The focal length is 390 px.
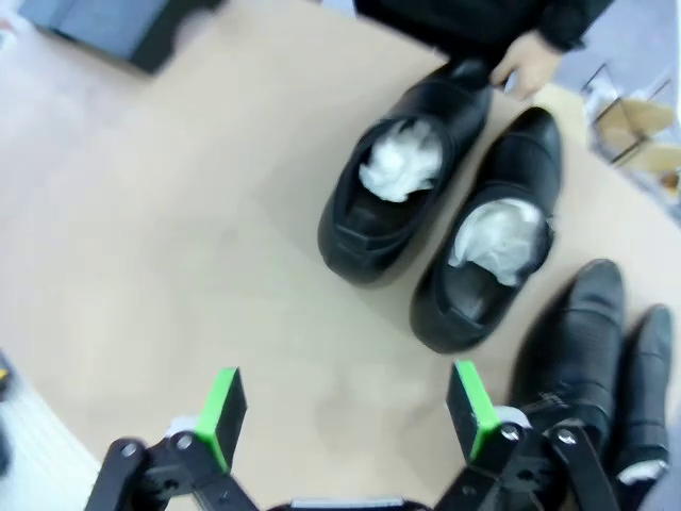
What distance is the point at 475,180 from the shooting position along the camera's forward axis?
34.6 cm

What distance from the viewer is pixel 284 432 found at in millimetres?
324

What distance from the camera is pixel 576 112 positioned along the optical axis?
1.133 metres

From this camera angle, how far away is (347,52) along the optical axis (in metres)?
0.397

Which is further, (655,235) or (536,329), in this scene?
(655,235)

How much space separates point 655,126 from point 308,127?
145.7 cm

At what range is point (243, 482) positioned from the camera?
0.315 metres

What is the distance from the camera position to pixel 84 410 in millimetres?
331

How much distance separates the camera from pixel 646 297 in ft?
1.084

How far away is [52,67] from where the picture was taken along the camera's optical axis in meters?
0.426

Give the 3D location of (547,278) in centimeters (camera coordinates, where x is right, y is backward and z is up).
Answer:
(20.2, -34.1, -1.4)

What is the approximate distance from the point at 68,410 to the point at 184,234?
242 mm

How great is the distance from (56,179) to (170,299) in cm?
23.9

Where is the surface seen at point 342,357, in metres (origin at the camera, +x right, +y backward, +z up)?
(0.002, -0.335, -0.082)

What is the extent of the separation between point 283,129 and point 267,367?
0.773ft

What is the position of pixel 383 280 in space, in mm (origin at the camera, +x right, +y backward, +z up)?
(39, -347, -15)

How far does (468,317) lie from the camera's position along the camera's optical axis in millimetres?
249

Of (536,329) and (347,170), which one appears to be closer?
(347,170)

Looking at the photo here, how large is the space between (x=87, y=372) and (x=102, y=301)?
0.078 m

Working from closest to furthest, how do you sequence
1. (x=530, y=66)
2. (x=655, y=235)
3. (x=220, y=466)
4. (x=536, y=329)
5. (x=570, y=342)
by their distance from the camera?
(x=220, y=466)
(x=570, y=342)
(x=536, y=329)
(x=655, y=235)
(x=530, y=66)

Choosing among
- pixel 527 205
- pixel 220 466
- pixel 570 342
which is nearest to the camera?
pixel 220 466

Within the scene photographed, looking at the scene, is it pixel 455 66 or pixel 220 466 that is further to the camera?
pixel 455 66

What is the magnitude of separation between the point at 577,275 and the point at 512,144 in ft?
0.482
